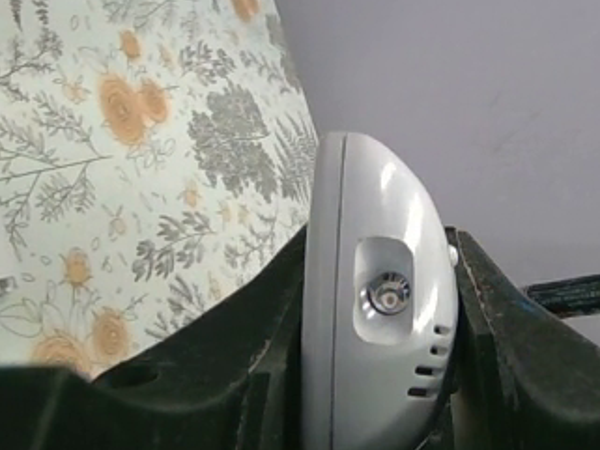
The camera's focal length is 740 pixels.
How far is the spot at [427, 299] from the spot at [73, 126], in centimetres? 34.7 cm
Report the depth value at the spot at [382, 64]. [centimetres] 81.6 cm
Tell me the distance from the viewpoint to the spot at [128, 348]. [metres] 0.396 m
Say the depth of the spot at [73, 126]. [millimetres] 402 mm
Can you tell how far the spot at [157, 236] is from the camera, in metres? 0.450 m
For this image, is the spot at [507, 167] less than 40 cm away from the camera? no
